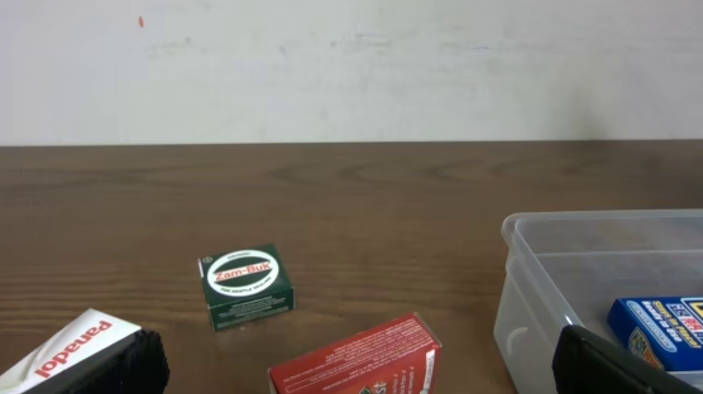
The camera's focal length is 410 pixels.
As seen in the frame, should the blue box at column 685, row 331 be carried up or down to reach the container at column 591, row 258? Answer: up
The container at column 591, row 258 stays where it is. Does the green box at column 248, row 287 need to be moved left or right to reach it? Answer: right
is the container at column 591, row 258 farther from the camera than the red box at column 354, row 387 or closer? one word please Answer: farther
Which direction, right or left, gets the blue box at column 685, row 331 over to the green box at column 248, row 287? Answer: left
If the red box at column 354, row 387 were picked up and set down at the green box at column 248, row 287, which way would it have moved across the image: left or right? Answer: left
